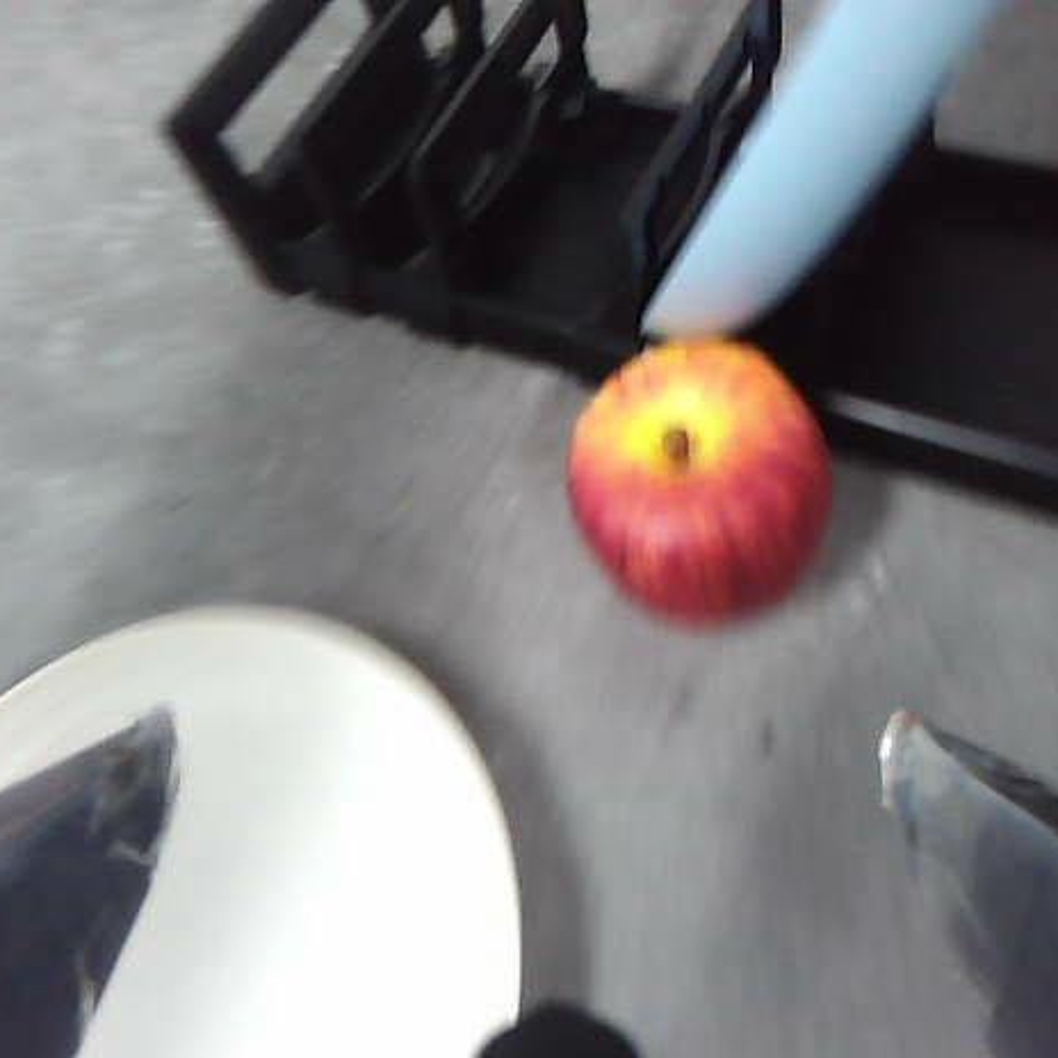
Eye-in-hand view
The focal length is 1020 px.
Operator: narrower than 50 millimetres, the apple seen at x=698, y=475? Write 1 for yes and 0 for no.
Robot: 0
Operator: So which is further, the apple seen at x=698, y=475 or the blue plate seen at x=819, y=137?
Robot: apple
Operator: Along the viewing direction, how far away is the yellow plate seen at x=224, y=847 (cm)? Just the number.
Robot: 29.8
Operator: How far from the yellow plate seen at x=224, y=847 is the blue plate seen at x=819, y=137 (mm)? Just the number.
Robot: 241
